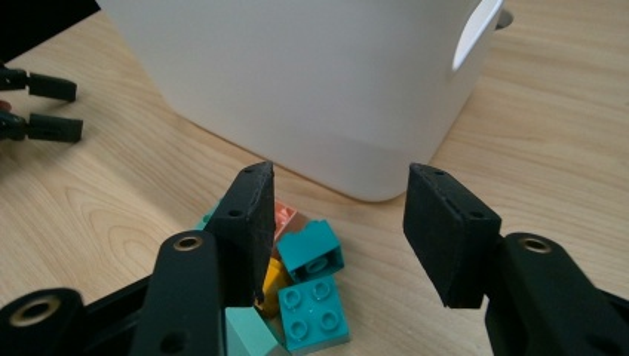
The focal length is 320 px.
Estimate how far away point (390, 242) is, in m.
0.203
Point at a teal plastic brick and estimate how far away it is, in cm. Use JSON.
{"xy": [309, 248], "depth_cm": 17.7}
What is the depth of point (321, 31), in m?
0.120
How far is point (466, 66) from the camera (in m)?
0.188
